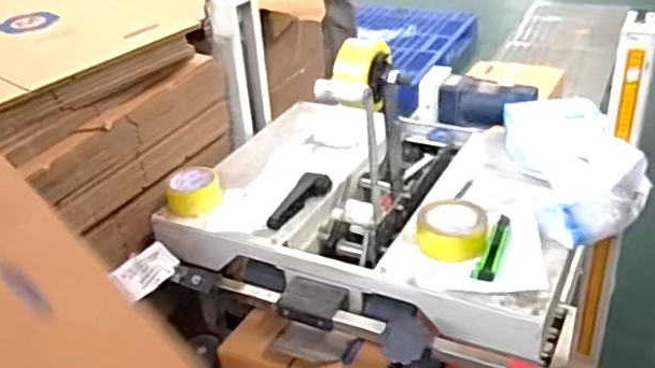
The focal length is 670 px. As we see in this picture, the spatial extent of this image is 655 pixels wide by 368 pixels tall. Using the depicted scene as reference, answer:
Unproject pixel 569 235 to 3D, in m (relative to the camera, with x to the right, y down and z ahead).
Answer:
(0.372, 0.079, 1.031)

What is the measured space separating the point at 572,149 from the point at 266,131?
2.077ft

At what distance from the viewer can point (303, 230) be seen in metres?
1.149

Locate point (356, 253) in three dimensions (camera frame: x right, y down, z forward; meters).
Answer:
(0.052, 0.125, 1.210)

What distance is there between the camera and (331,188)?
4.007 ft

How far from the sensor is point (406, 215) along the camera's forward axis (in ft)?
3.892

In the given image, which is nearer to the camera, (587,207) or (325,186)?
(587,207)

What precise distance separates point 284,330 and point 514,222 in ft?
1.360

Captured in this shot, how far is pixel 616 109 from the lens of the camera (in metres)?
1.045

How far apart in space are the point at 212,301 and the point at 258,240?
0.154 metres

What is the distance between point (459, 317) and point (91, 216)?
23.91 inches

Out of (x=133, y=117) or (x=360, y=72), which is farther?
(x=133, y=117)

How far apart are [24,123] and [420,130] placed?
802 mm

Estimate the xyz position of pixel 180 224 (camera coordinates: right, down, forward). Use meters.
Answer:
(-0.254, 0.070, 1.158)

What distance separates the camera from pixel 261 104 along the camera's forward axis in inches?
57.52

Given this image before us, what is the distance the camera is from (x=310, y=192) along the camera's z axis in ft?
3.924

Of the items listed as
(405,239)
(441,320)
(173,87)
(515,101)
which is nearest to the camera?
(441,320)

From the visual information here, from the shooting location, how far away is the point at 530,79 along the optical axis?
2.046m

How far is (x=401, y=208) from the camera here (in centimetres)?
118.7

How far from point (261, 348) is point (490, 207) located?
0.449 m

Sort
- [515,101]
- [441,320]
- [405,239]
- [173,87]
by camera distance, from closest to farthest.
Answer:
[441,320]
[405,239]
[173,87]
[515,101]

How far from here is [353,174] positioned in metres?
1.257
